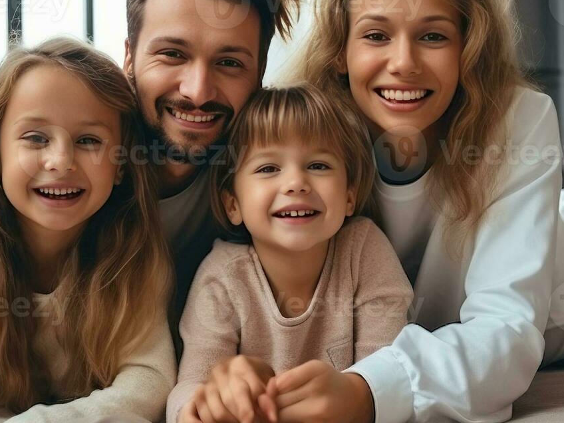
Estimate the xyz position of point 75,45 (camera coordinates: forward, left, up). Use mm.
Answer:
(1224, 302, 243)

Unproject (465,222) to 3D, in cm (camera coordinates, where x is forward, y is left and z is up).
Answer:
(126, -27, -2)

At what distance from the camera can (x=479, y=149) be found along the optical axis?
4.24 feet

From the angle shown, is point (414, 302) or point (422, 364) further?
point (414, 302)

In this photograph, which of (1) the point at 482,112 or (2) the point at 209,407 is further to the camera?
(1) the point at 482,112

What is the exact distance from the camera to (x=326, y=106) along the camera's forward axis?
1209mm

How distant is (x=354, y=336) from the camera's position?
121 centimetres

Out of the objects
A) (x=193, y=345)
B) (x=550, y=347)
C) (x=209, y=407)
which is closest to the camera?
(x=209, y=407)

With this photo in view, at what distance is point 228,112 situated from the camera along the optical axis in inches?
50.3

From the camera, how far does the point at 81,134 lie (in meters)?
1.16

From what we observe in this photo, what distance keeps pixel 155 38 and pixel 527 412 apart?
76 centimetres

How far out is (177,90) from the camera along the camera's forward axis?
1.27 m

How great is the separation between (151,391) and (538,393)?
54cm

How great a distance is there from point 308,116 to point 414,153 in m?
0.25

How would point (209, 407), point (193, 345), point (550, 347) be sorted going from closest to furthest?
1. point (209, 407)
2. point (193, 345)
3. point (550, 347)

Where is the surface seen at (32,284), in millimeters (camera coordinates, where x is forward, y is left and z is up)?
(1238, 365, -107)

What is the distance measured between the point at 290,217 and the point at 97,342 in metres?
0.31

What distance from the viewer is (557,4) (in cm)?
453

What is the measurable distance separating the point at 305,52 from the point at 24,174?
1.74 feet

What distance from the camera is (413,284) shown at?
54.5 inches

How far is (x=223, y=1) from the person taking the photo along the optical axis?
1.31m

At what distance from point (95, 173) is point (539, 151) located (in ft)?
2.12

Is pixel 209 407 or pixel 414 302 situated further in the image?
pixel 414 302
